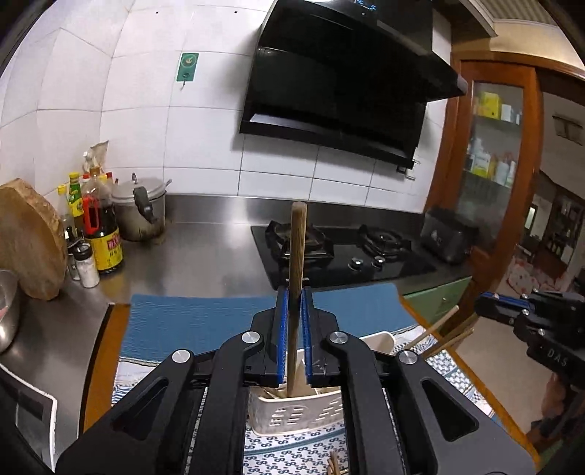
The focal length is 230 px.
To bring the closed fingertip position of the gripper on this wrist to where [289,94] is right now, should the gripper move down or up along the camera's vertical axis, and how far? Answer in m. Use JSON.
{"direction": "up", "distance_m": 0.573}

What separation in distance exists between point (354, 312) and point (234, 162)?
721mm

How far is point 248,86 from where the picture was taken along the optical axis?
0.681 meters

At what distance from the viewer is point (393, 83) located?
80.7 centimetres

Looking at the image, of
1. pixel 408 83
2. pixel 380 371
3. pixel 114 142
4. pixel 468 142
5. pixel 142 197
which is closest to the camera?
pixel 380 371

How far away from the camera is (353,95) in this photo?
2.619 ft

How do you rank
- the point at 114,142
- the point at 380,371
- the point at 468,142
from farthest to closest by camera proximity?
the point at 468,142, the point at 114,142, the point at 380,371

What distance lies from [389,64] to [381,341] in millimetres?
969

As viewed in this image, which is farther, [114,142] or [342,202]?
[342,202]

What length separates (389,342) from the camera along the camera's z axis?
0.271m

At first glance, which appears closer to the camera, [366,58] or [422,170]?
[366,58]

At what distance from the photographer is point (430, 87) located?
0.733 meters

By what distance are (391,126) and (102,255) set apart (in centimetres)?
123.0

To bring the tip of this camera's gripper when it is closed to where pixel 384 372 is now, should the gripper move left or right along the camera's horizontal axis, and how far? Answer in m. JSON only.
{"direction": "right", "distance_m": 0.032}

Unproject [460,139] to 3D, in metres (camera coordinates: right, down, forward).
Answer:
(1.035, -0.606, 1.027)

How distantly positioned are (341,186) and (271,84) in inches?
23.05

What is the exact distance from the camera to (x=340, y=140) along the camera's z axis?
90.7 cm

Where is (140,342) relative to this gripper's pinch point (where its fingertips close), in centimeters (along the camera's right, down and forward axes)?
(-28.9, 16.4, 18.4)

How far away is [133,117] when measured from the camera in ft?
2.077

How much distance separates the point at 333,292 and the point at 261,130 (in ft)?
2.088

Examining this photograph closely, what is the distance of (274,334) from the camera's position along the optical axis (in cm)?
8.2

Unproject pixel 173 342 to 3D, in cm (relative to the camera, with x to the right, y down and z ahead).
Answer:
(-22.6, 19.8, 34.3)

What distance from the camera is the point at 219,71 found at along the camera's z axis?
673 mm

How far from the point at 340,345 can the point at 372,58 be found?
38.77 inches

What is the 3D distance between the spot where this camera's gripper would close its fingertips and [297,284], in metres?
0.017

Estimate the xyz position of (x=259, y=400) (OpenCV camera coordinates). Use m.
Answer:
(-0.034, 0.160, 0.174)

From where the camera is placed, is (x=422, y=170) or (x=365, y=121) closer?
(x=365, y=121)
